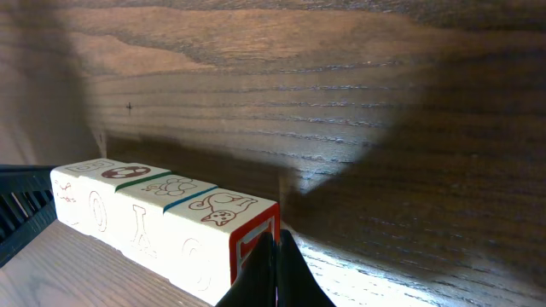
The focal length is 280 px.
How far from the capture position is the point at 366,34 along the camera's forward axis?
0.257 ft

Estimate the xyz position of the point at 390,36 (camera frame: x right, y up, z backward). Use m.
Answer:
(0.033, 0.032, -0.075)

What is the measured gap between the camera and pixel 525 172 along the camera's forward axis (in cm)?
6.5

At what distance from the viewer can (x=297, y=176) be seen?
98 millimetres

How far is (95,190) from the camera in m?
0.118

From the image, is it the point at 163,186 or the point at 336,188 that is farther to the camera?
the point at 163,186

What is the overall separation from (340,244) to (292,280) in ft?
0.122

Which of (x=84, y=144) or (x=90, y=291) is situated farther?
(x=90, y=291)

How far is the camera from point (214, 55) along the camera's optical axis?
108 millimetres

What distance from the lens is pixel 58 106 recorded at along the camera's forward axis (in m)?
0.186

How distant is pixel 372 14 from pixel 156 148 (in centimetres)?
11.1

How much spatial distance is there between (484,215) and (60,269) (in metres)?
0.304

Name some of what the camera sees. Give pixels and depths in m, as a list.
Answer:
- blocks (146,212): 0.101 m

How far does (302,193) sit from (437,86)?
0.052m

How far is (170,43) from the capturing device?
12.0 cm

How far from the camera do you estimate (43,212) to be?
5.99 inches

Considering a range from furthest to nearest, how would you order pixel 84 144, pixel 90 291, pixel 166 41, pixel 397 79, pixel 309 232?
1. pixel 90 291
2. pixel 84 144
3. pixel 166 41
4. pixel 309 232
5. pixel 397 79

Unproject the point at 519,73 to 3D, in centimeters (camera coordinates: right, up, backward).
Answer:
(5.7, 1.8, -6.3)
